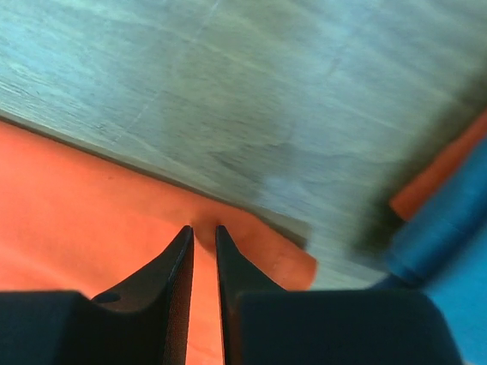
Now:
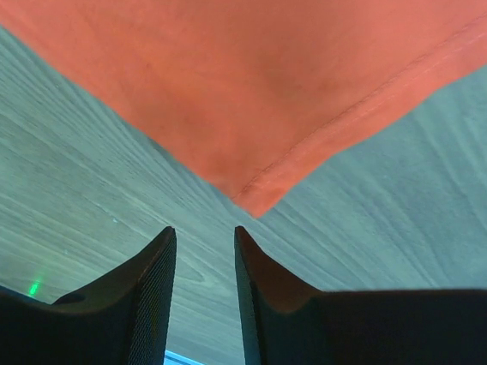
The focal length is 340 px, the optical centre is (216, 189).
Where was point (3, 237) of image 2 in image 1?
out of view
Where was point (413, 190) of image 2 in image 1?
out of view
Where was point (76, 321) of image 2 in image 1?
on the gripper
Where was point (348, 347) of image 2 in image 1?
on the gripper
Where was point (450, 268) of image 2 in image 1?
out of view
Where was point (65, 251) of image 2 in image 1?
out of view
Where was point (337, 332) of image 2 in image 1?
on the gripper
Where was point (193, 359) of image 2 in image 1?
out of view
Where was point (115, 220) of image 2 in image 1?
out of view
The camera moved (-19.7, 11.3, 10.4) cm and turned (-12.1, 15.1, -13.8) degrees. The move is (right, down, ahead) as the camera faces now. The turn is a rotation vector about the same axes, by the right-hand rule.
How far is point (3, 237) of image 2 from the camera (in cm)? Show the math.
Match in image 1: out of view, so can't triangulate
Depth ≈ 20.6 cm
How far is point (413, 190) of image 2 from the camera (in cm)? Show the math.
Match in image 1: out of view, so can't triangulate
Depth ≈ 18.0 cm
